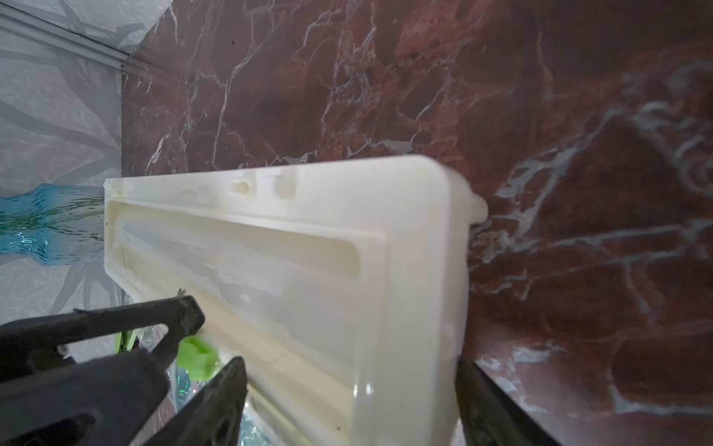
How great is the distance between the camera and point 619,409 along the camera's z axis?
0.295 ft

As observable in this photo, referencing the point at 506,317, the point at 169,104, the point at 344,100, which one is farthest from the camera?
the point at 169,104

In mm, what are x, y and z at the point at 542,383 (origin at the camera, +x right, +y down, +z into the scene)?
(80, 61, 103)

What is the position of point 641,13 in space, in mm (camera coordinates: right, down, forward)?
(100, -67, 86)

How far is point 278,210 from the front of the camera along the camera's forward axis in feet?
0.279

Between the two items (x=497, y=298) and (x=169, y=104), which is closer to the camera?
(x=497, y=298)

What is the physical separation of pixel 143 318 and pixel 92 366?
0.182 ft

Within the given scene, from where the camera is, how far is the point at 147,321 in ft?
0.382

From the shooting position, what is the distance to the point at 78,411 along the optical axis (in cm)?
6.4

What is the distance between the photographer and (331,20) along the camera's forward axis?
170 mm

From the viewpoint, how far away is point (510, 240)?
109 millimetres

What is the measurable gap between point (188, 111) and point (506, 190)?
359 millimetres

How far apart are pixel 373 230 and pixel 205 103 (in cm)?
30.7

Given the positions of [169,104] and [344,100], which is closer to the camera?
[344,100]

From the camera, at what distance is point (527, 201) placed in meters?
0.106

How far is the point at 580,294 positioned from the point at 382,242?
9.1 centimetres

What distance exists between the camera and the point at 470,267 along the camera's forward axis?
119mm
